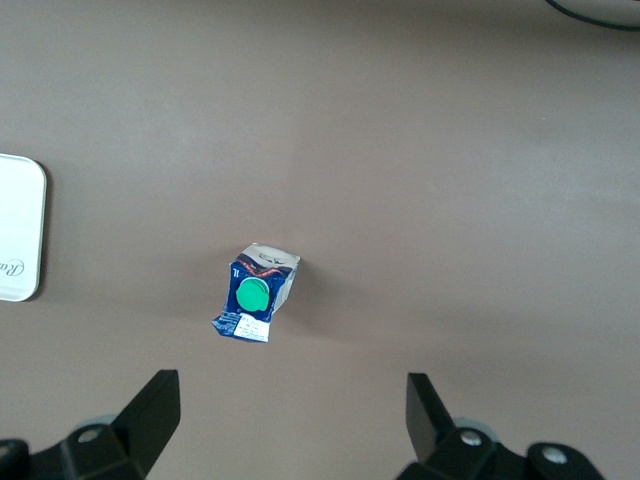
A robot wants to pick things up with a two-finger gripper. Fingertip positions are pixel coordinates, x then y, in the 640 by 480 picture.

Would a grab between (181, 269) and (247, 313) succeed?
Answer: No

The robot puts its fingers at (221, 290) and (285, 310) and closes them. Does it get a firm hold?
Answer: Yes

